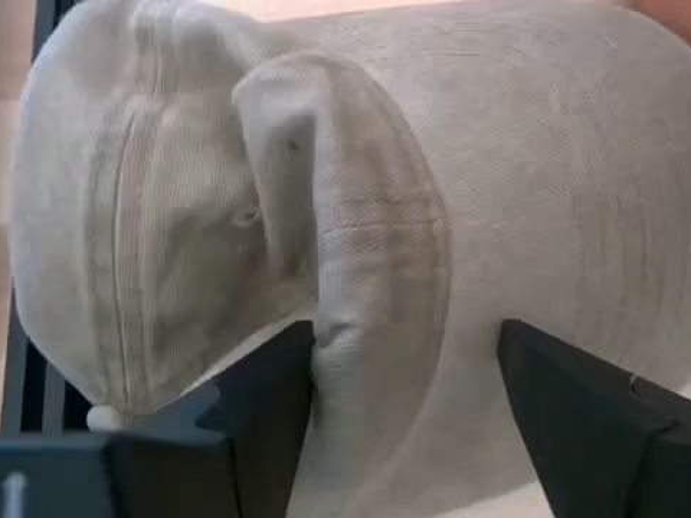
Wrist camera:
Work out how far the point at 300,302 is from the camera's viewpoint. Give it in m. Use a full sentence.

By my estimate, the point at 300,302 is 0.107 m from the camera.

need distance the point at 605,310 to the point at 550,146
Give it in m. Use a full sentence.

The point at 605,310 and the point at 550,146 sit about 0.043 m from each other.

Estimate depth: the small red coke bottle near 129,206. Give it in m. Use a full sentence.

I don't see the small red coke bottle anywhere in the frame.

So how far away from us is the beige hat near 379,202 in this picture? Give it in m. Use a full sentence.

The depth of the beige hat near 379,202 is 0.095 m.

